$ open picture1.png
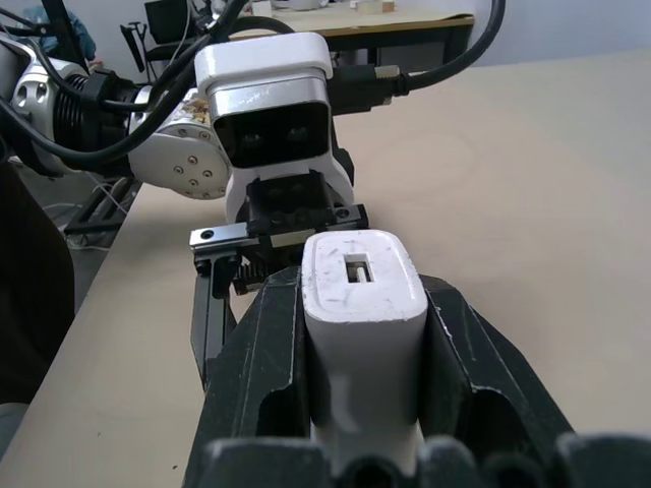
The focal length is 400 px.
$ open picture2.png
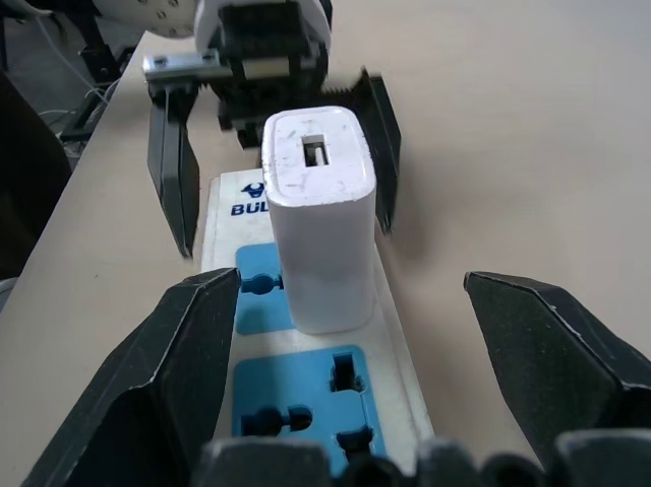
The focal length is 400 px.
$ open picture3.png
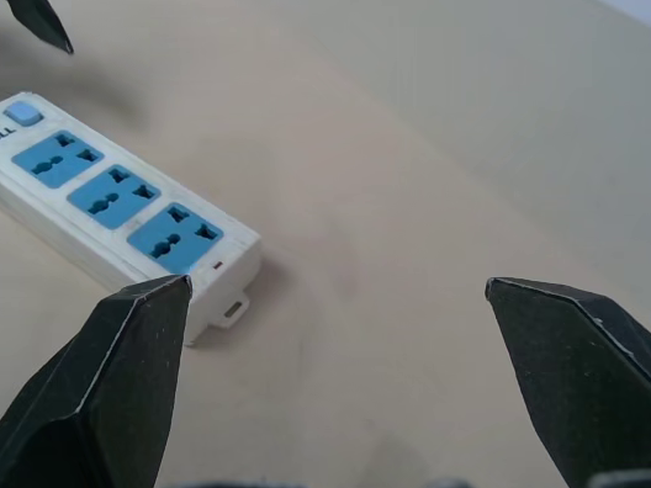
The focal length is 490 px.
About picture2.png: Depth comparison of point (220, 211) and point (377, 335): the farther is point (220, 211).
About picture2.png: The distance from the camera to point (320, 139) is 0.099 m.
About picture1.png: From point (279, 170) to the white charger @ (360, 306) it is 0.118 m.
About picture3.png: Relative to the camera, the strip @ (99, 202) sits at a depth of 0.238 m.
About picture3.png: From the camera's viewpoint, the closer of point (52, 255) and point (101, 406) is point (101, 406).
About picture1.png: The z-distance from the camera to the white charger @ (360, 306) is 0.068 m.
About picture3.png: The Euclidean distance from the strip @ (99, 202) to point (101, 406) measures 0.202 m.
